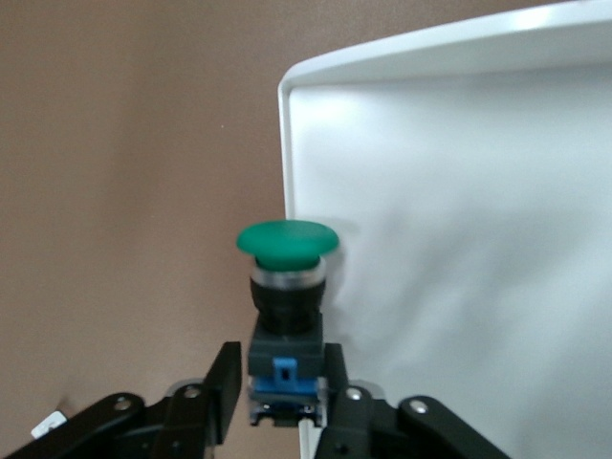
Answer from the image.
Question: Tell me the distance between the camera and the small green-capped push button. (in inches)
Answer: It's roughly 5.1 in from the lens.

